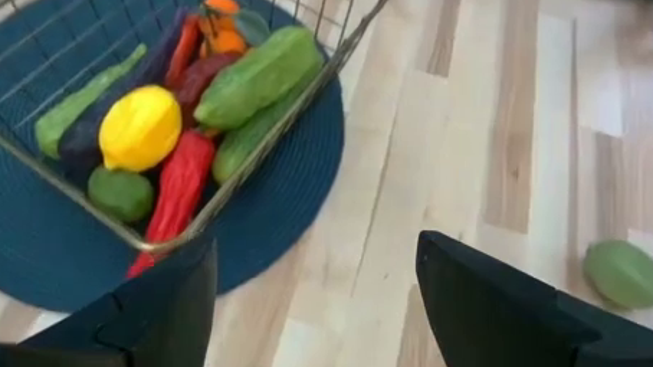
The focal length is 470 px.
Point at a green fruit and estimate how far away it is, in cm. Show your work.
Location: (629, 278)
Edges: (611, 299), (643, 251)
Span in the image = √((643 - 611)² + (299 - 251)²) = 58 px
Physical span ≈ 4.4 cm
Distance from the camera = focal length · physical span / span in the image = 470 · 4.4 / 58 = 35.7 cm
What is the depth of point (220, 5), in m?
0.449
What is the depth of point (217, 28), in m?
0.430
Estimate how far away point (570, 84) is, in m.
0.493
